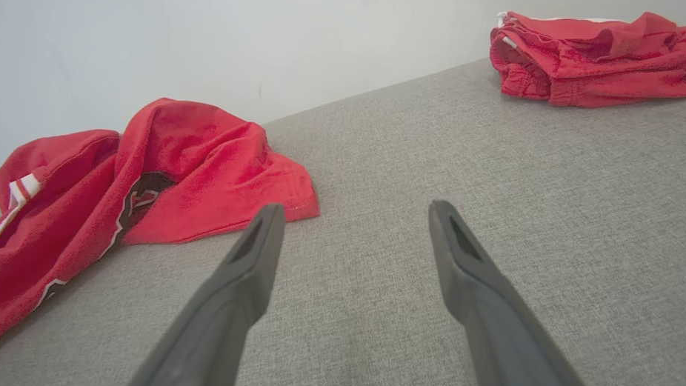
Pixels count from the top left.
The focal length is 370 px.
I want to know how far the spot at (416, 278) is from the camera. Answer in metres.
0.185

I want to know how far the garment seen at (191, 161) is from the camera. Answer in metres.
0.287

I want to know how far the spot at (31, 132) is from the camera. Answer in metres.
0.629

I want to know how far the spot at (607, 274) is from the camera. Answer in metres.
0.157

